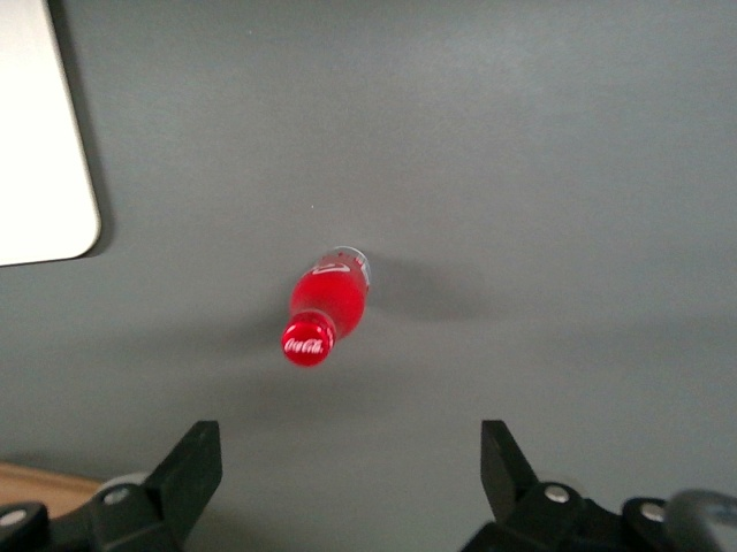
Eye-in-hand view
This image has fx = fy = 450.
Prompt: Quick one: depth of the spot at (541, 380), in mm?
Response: ~423 millimetres

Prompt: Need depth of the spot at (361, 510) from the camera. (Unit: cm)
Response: ~45.6 centimetres

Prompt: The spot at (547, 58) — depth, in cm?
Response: ~36.5 centimetres

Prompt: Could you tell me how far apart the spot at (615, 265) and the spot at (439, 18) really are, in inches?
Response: ~10.3 inches

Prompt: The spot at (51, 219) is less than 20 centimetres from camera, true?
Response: no

